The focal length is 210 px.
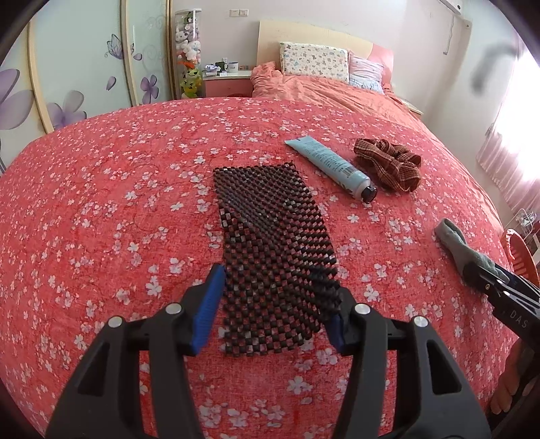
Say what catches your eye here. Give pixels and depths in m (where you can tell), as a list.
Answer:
- dark beaded mat [270, 243]: 0.139 m
- orange bag [516, 250]
- red flowered bedspread [118, 203]: 0.153 m
- light blue tube [332, 167]: 0.184 m
- sock [452, 240]
- brown striped scrunchie [392, 162]: 0.179 m

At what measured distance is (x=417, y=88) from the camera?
172.0 centimetres

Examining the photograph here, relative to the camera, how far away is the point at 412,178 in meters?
0.18

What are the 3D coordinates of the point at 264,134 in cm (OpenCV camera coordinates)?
(-0.5, -10.7, 24.1)

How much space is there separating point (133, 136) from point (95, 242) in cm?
17.7

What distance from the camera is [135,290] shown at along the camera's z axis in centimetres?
11.0

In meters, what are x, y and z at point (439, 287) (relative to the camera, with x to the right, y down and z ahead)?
(0.148, 0.058, 0.128)

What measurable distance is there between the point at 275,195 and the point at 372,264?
9.4 centimetres

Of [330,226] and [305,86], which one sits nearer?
[330,226]

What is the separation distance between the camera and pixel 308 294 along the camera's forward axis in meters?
0.11

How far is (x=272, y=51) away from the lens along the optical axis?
143.2 cm

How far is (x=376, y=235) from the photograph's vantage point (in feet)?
0.52

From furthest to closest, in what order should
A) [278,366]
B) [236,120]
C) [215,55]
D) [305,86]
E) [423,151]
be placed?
[215,55]
[305,86]
[423,151]
[236,120]
[278,366]

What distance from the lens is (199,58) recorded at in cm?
140.4

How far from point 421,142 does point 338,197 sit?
0.32 meters

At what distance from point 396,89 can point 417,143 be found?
2.41 metres

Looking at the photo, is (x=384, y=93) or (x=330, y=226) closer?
(x=330, y=226)

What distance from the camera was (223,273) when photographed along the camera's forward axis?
4.39 inches
